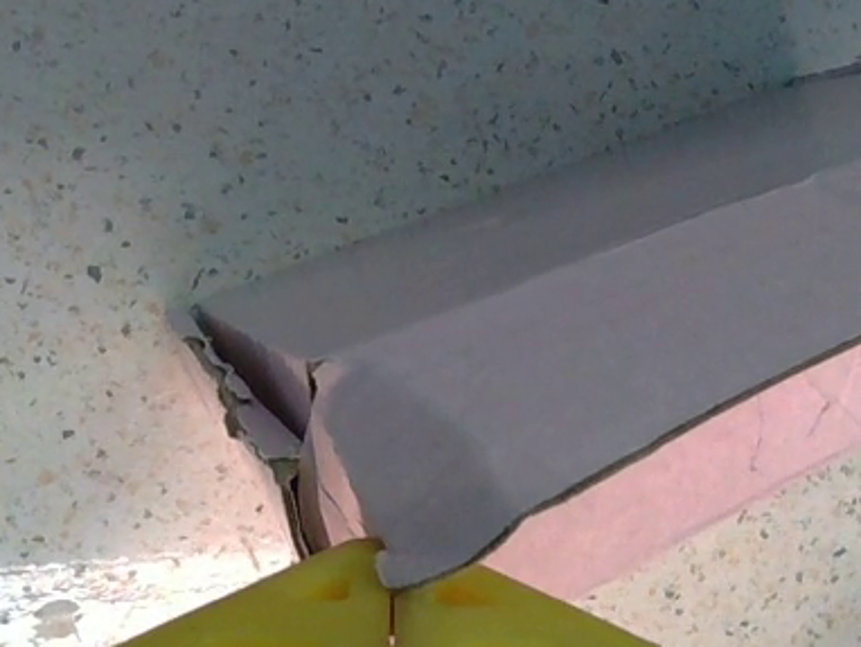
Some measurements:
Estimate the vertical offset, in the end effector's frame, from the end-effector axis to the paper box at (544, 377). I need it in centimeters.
up by 2.1
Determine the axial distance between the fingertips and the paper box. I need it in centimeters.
1.0
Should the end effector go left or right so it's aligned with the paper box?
right
